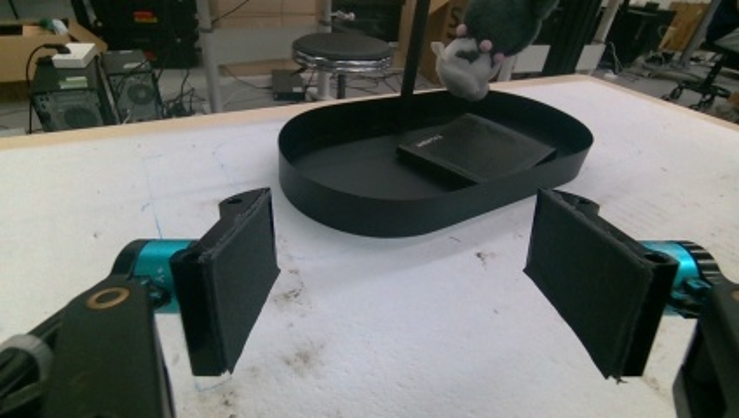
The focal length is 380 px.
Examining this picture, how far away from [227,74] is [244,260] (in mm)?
2507

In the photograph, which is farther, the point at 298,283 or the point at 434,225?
the point at 434,225

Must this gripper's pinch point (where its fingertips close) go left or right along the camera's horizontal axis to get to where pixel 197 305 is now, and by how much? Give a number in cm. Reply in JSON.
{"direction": "left", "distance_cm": 4.3}

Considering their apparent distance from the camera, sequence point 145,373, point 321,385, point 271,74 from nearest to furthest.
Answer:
point 145,373 < point 321,385 < point 271,74

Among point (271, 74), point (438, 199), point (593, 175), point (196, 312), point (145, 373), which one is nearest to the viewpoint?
point (145, 373)

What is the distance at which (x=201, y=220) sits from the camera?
0.796 feet

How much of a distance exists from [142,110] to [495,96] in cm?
145.5

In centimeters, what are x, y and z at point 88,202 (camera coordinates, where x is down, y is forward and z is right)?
(-0.4, 24.6, -18.5)

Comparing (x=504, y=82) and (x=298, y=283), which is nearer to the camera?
(x=298, y=283)

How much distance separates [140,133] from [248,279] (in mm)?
310

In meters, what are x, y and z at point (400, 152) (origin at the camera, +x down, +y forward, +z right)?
(-0.050, 0.331, 0.026)

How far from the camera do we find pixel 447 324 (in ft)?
0.63

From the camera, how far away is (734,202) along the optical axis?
0.33m

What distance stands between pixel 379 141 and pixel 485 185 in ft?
0.42

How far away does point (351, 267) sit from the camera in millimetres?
221

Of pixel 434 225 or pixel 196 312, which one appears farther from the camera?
pixel 434 225

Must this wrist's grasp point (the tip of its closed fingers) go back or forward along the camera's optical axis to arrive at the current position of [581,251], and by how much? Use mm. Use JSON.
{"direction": "back", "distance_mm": 28}

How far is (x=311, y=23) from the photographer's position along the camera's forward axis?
1829 millimetres

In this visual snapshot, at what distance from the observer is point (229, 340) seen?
7.7cm

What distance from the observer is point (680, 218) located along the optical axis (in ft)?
0.98

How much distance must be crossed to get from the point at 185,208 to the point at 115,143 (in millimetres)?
120

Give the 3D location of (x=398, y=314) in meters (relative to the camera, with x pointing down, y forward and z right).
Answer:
(0.054, 0.196, 0.015)

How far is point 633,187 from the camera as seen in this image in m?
0.34

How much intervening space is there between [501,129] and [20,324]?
37.4 cm

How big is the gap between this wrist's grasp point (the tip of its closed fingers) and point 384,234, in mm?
130

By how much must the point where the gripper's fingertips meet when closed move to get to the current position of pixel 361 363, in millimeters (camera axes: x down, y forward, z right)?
(62, 58, -13)

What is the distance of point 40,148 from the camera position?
29.5 centimetres
